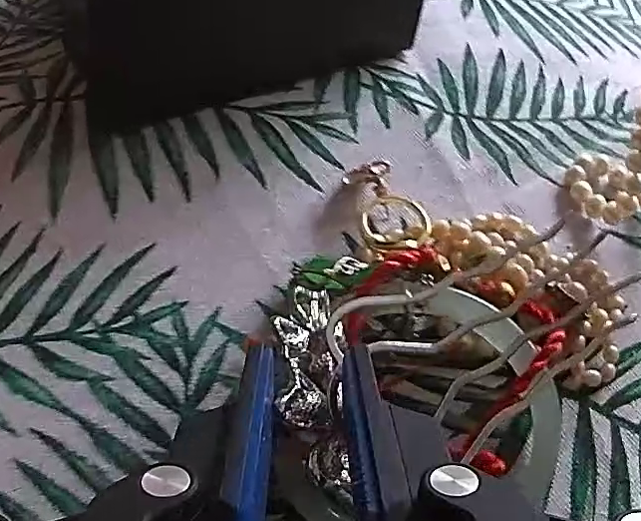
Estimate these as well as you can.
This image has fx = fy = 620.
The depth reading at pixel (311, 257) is seventeen centimetres.
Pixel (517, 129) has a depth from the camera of twenty-two centimetres.
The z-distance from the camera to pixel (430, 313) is fifteen centimetres.
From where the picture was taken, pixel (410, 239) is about seventeen centimetres away.
